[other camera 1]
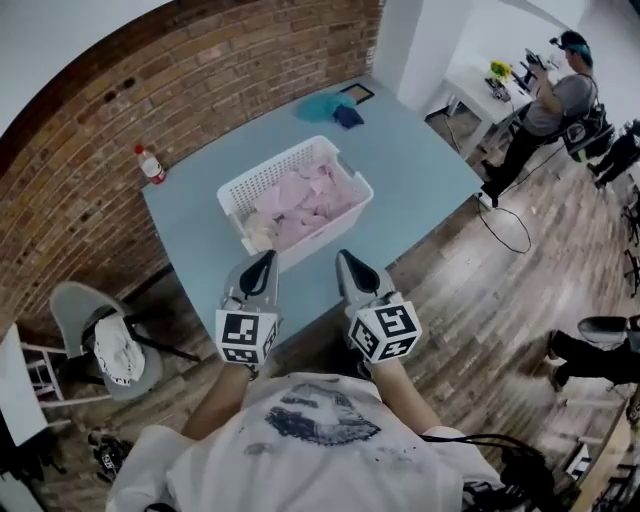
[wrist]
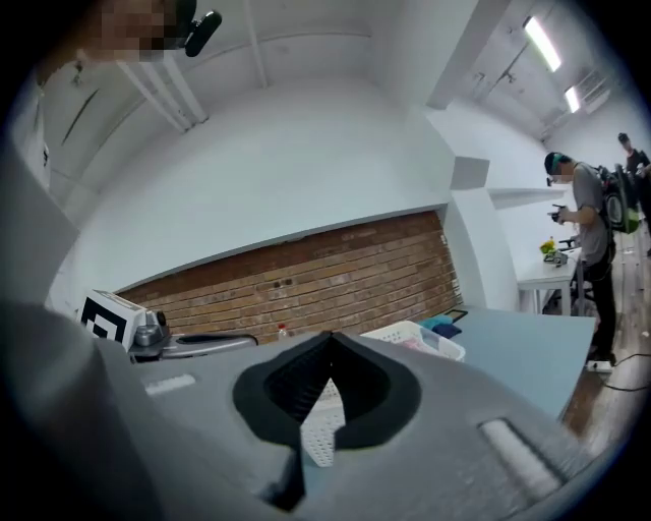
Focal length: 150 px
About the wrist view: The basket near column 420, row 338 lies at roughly 347 mm from the camera.
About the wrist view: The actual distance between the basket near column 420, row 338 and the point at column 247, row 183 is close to 1065 mm.
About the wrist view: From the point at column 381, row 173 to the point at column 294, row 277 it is 797 mm.
